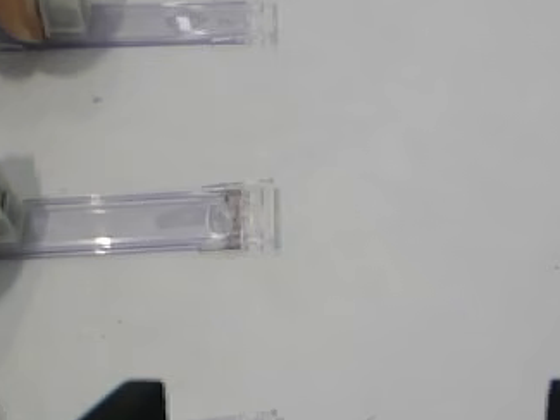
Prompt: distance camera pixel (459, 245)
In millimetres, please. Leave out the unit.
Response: 390

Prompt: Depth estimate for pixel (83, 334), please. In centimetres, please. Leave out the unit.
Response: 37.4

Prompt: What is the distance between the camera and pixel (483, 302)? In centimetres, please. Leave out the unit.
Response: 36.9

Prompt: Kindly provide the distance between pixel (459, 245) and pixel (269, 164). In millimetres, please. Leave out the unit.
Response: 106

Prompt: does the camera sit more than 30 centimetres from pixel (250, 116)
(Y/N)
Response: Y

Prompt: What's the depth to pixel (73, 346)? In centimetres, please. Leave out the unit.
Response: 37.1

